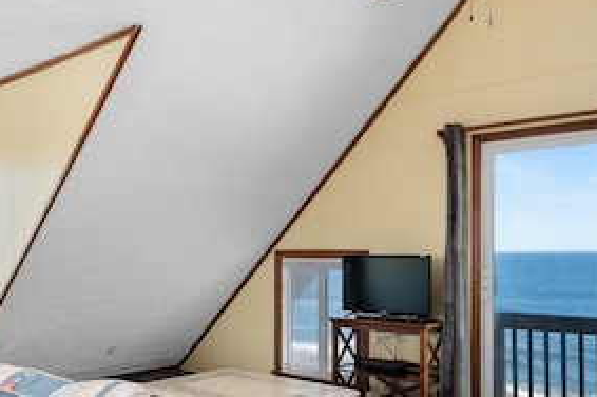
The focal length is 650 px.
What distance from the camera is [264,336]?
19.3 ft

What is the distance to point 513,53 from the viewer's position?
462cm

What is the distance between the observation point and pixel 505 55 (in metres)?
4.66

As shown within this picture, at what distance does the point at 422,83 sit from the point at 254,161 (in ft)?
4.60

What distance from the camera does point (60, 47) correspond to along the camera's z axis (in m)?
3.84

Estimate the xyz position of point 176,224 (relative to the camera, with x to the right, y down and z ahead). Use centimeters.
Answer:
(-96, 21, 495)

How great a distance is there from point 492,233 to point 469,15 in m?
1.55

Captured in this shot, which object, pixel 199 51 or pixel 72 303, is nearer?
pixel 199 51

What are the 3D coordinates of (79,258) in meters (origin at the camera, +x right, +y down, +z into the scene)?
(-1.62, 0.45, 4.62)

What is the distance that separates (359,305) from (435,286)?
1.91ft

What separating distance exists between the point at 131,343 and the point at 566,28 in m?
4.25

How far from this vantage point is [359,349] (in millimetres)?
5053

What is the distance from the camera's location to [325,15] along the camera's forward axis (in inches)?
163

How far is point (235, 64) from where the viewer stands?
4.06m

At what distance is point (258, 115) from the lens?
4560mm

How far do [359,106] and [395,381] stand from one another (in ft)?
6.94

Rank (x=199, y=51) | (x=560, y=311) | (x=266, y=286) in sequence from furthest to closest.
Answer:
1. (x=266, y=286)
2. (x=560, y=311)
3. (x=199, y=51)

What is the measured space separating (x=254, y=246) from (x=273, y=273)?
0.33 meters

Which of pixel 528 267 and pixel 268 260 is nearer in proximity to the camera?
pixel 528 267

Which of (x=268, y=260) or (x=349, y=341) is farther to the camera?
(x=268, y=260)

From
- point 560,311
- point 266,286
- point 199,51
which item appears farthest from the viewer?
point 266,286

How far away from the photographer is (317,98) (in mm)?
4786

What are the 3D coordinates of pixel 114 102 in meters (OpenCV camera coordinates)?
(-1.08, -0.55, 3.79)
